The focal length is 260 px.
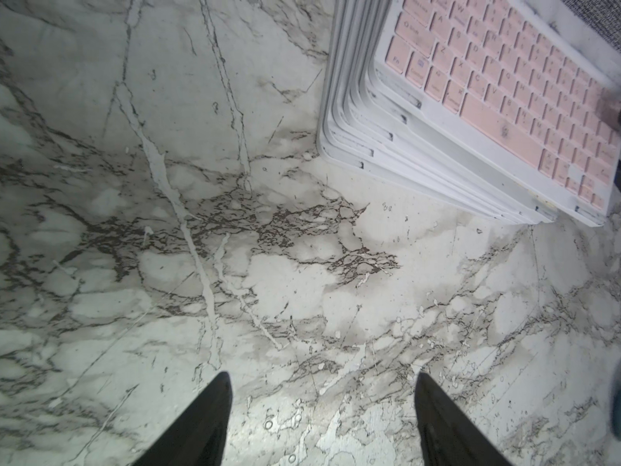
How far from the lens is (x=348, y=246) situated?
194 mm

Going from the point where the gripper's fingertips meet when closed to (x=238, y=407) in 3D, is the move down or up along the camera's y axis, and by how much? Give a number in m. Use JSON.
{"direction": "down", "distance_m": 0.049}

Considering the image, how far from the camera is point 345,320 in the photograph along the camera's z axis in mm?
193

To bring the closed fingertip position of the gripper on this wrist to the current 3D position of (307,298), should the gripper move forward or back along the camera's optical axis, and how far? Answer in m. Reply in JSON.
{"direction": "forward", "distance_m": 0.086}

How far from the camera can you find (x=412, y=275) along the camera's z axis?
22.2 centimetres

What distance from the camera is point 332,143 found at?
0.184m

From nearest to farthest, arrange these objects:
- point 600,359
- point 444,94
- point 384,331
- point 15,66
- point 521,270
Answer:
point 15,66 < point 444,94 < point 384,331 < point 521,270 < point 600,359

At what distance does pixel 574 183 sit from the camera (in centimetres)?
20.3

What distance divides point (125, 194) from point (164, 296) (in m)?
0.054

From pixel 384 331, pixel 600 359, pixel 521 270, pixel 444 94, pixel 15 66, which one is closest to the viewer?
pixel 15 66

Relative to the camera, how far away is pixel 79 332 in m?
0.126

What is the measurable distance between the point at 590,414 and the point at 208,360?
53.8 centimetres

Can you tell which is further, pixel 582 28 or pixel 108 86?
pixel 582 28

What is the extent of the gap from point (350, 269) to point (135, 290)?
0.442 ft

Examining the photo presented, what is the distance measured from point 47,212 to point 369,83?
7.10 inches

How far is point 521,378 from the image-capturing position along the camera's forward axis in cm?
28.9

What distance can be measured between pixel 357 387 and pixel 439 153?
0.180 m

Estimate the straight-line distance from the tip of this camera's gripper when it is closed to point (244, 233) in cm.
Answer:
9.4

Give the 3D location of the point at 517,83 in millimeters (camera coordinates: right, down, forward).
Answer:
(156, -105, 193)

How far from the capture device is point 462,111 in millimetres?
175

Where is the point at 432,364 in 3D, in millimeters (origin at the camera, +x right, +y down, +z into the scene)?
(110, 111, 230)

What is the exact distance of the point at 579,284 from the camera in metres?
0.351

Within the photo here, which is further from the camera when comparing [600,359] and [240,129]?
[600,359]

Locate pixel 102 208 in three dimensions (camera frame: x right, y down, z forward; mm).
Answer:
(-103, -11, 131)

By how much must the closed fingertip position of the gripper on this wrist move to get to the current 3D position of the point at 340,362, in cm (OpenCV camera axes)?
(2.0, 3.8, 9.6)

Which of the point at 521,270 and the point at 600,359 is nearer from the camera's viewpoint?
the point at 521,270

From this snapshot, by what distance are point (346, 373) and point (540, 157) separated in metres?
0.213
